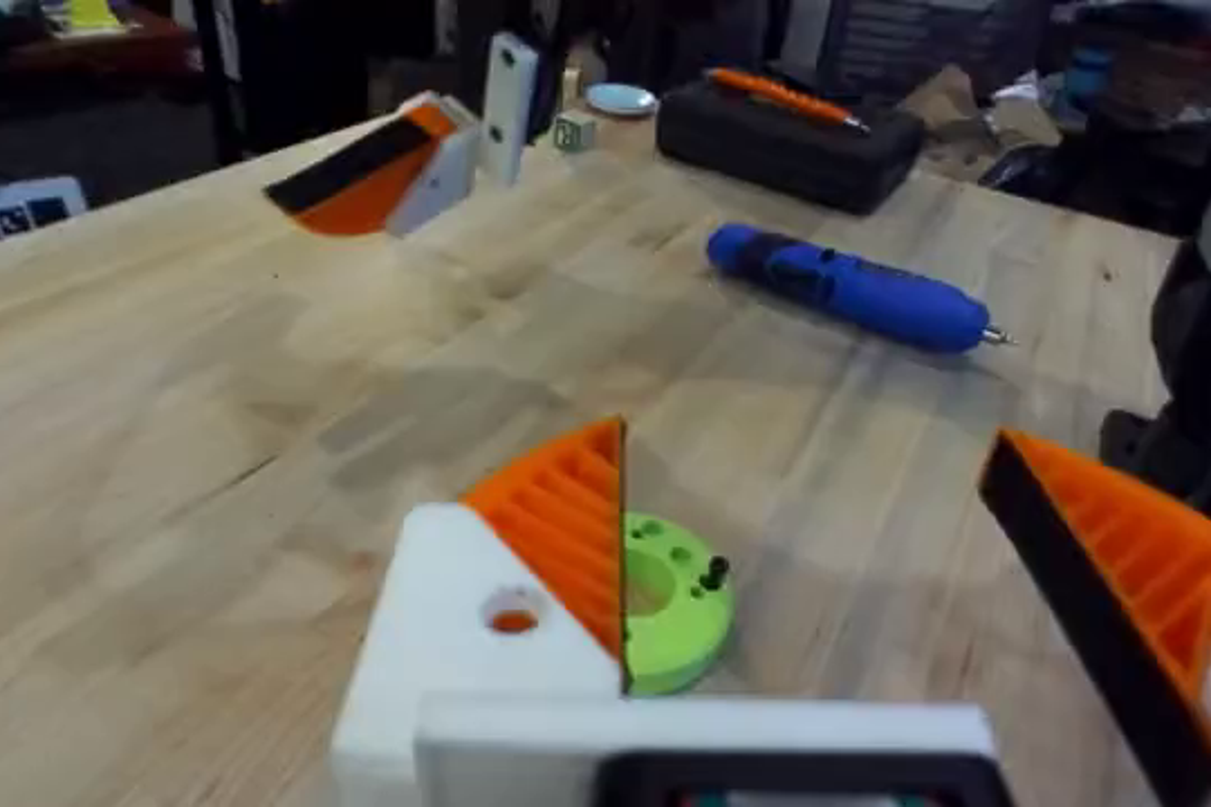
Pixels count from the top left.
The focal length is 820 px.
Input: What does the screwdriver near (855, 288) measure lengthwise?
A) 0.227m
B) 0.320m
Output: A)
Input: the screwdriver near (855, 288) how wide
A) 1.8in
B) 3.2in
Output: A)
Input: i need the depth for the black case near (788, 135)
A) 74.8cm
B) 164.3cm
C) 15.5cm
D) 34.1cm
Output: A)
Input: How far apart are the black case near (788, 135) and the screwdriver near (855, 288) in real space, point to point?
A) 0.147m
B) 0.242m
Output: B)
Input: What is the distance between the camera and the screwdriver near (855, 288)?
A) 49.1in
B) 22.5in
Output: B)
